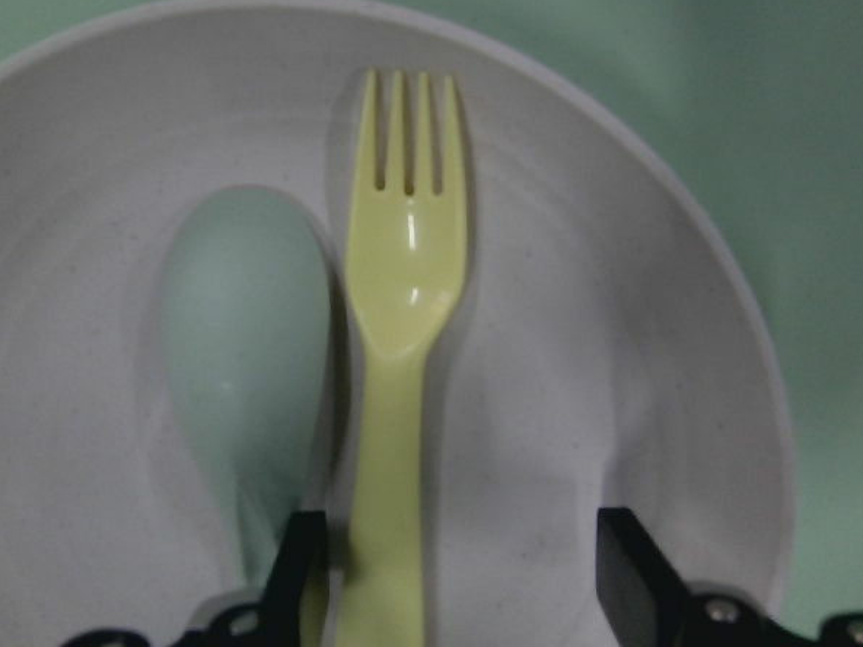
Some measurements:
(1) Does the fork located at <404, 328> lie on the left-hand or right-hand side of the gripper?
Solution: left
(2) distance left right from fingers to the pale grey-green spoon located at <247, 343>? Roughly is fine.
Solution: left by 0.05m
